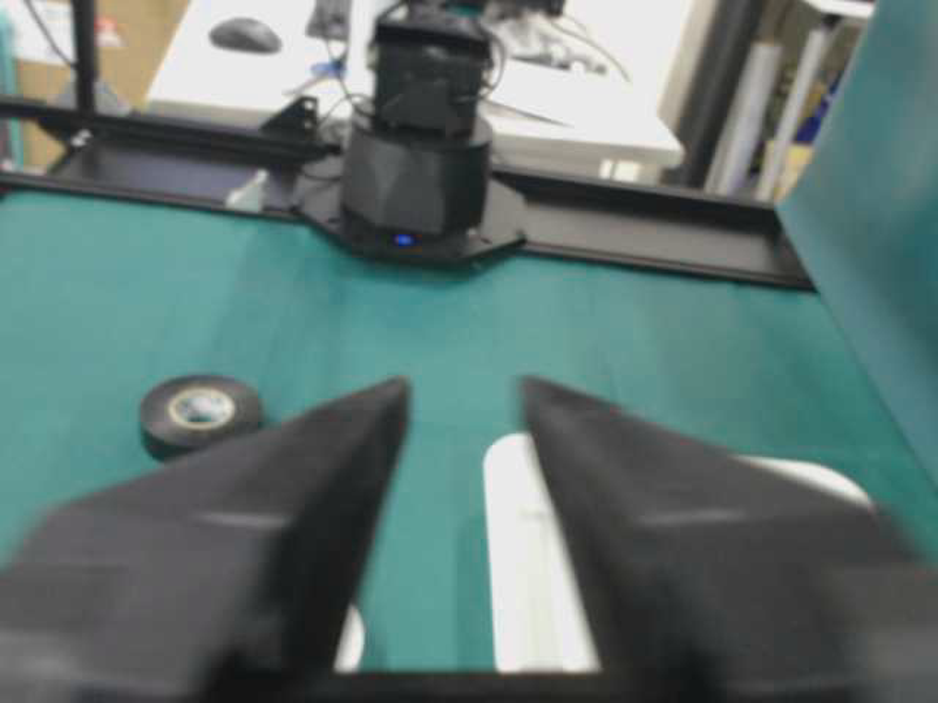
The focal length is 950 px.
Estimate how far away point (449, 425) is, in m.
0.60
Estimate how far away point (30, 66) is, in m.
2.18
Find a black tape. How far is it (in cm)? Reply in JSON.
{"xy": [200, 413], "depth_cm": 55.2}
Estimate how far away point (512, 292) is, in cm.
76.4
